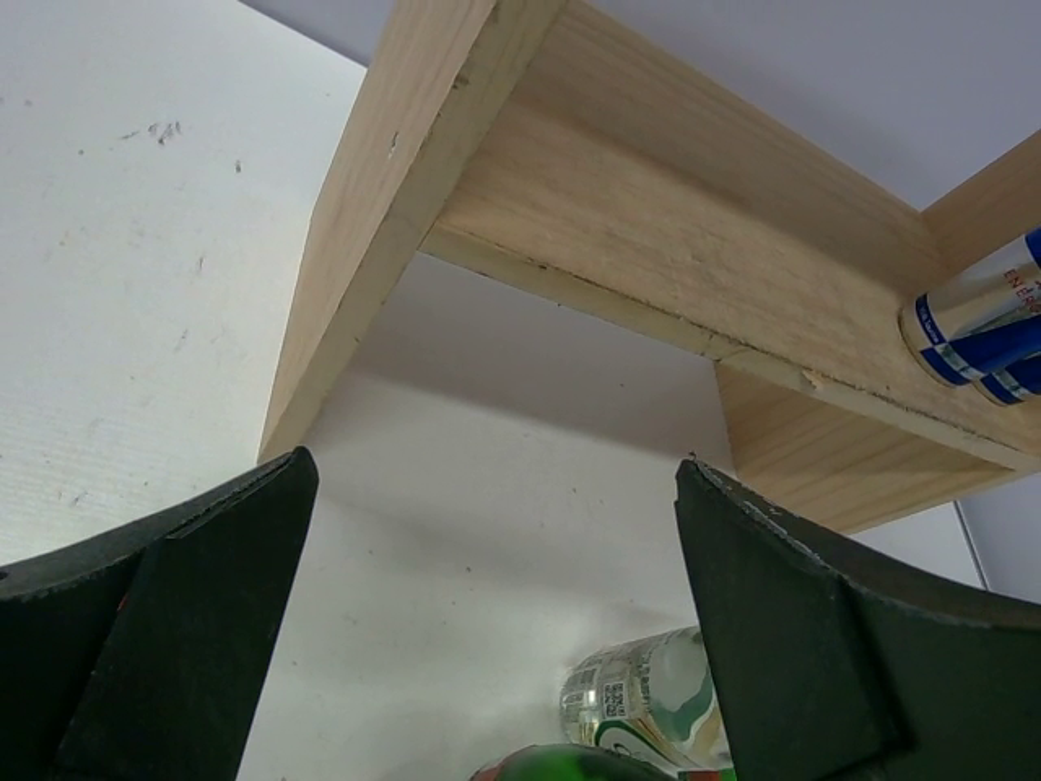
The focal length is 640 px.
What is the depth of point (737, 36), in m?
0.506
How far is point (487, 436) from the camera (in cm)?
43.5
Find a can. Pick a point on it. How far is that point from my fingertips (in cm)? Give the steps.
Where the fingertips would meet: pixel (492, 470), depth ≈ 14.9 cm
Can: pixel (970, 326), depth ≈ 31.0 cm
Ahead = object depth − fingertip depth = 31.0 − 14.9 = 16.1 cm
Right of the fingertips ≈ 22.8 cm
Down from the fingertips ≈ -5.1 cm
Distance = √(ahead² + right² + down²) = √(16.1² + 22.8² + (-5.1)²) = 28.4 cm
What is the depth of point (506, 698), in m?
0.359
